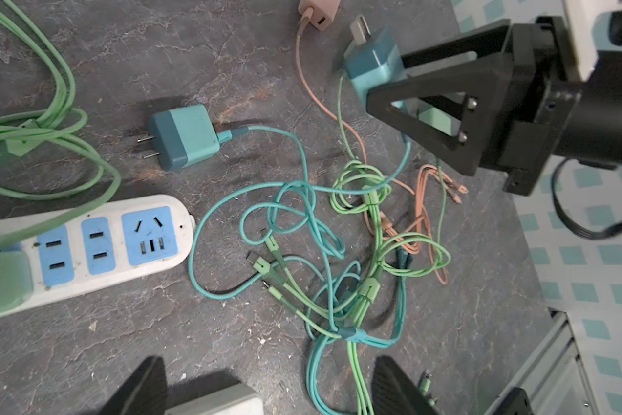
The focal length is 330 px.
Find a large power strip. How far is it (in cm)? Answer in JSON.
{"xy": [131, 239], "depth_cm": 22.4}
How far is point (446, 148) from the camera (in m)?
0.207
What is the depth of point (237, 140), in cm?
31.4
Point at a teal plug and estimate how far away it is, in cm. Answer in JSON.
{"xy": [186, 141], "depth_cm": 26.0}
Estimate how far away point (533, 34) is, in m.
0.192
